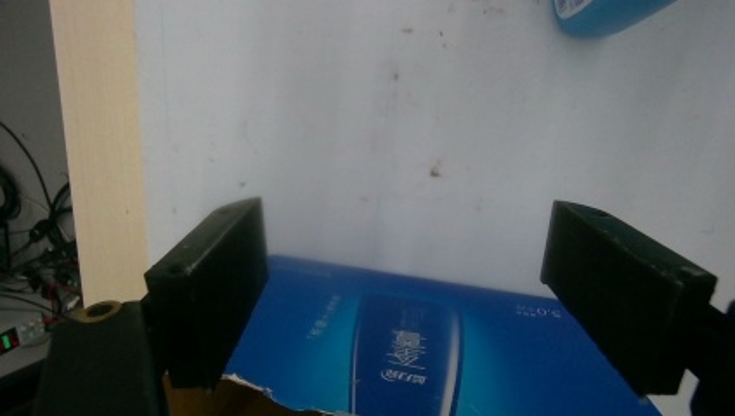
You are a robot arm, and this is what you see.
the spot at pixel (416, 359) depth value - 8 inches
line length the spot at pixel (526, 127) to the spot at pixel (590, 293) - 8 inches
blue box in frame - yep
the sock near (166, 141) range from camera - not in this picture
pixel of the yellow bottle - no yellow bottle in this image
